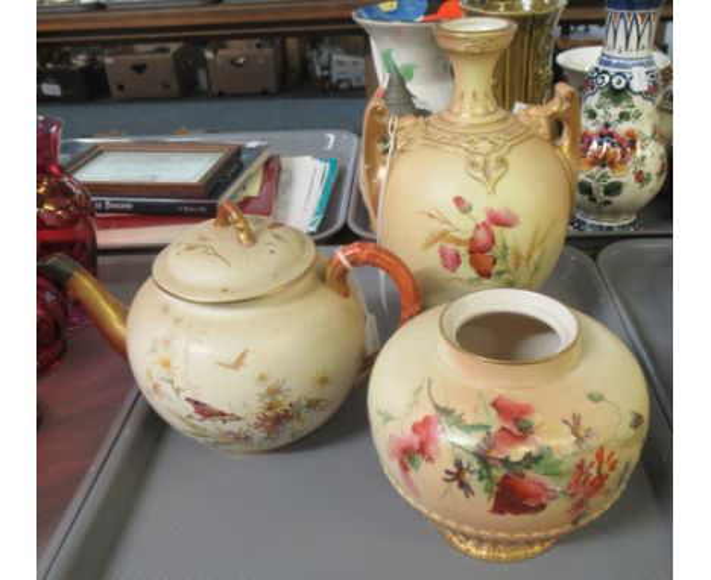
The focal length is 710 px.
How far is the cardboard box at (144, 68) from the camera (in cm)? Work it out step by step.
Opposite edges: (105, 73), (196, 69)
Real size ≈ 31.3 cm
Apparent size = √((196 − 105)² + (73 − 69)²) = 91 px
Distance = focal length × real size / apparent size = 710 × 31.3 / 91 = 244.2 cm
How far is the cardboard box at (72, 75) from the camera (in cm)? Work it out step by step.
Opposite edges: (36, 75), (105, 75)
Real size ≈ 24.3 cm
Apparent size = 105 − 36 = 69 px
Distance = focal length × real size / apparent size = 710 × 24.3 / 69 = 250.0 cm
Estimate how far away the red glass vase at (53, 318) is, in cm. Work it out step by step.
Opposite edges: (40, 275), (40, 374)
Real size ≈ 10.5 cm
Apparent size = 374 − 275 = 99 px
Distance = focal length × real size / apparent size = 710 × 10.5 / 99 = 75.3 cm
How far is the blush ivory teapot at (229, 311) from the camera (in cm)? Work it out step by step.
Opposite edges: (37, 269), (410, 271)
Real size ≈ 29.5 cm
Apparent size = √((410 − 37)² + (271 − 269)²) = 373 px
Distance = focal length × real size / apparent size = 710 × 29.5 / 373 = 56.2 cm
